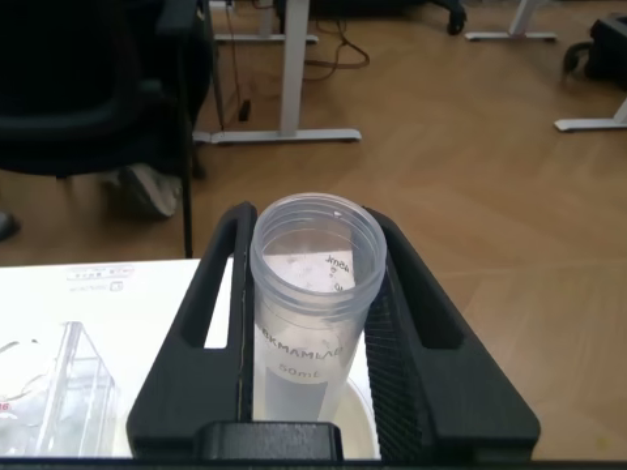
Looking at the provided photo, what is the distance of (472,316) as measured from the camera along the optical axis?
3.863 feet

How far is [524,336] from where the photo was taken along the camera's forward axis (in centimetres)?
116.3

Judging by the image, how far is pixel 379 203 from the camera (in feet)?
4.834

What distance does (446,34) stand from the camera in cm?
252.8

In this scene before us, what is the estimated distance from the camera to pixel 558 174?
66.23 inches

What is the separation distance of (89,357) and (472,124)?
6.220 feet

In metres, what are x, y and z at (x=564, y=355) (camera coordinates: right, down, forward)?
(0.638, 0.309, 1.138)

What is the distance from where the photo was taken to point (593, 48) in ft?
7.209

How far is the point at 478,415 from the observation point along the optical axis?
0.079 metres

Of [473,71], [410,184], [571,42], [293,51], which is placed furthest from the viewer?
[571,42]

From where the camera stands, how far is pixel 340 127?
1778 millimetres

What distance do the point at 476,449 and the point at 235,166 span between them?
1525 mm

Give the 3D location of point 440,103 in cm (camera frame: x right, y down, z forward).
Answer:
(56.6, -58.9, 197.0)

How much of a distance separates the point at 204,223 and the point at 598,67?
2103 millimetres

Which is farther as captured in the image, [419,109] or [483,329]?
[419,109]

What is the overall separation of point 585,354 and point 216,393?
51.85 inches

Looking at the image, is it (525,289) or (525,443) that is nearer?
(525,443)

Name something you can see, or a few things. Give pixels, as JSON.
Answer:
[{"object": "empty clear tube", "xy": [315, 313]}]
